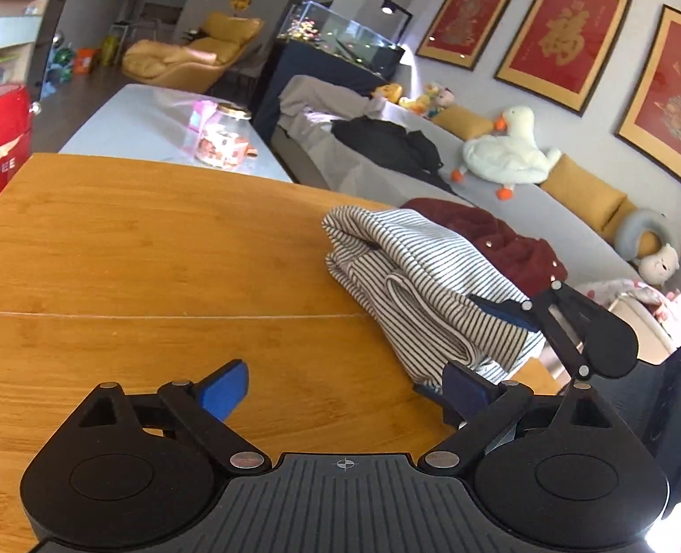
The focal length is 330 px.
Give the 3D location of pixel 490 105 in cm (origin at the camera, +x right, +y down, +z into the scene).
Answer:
(94.4, -109.3, 175.3)

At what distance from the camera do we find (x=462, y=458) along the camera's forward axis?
0.06 m

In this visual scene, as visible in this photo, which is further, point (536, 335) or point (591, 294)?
point (591, 294)

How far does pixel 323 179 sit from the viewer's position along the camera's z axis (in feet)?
5.38

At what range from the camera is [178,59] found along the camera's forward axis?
1.62 metres

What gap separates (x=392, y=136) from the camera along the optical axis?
1460mm

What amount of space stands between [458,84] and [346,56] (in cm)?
97.7

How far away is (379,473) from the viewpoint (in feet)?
0.18

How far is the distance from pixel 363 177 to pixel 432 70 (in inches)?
62.02

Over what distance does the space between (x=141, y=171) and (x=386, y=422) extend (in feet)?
1.18

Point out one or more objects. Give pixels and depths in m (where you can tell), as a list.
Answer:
- wooden tabletop [144,258]: 0.221 m
- maroon garment [511,243]
- striped garment [413,279]: 0.234 m

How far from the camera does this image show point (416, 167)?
4.733 ft

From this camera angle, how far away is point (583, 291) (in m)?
0.81

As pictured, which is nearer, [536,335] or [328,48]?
[536,335]

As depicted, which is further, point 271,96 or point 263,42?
point 263,42

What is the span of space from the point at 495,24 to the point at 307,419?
2602mm

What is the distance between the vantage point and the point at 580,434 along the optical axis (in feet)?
0.19

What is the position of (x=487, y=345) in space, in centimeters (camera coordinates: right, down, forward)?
(9.9, 4.6, 20.6)
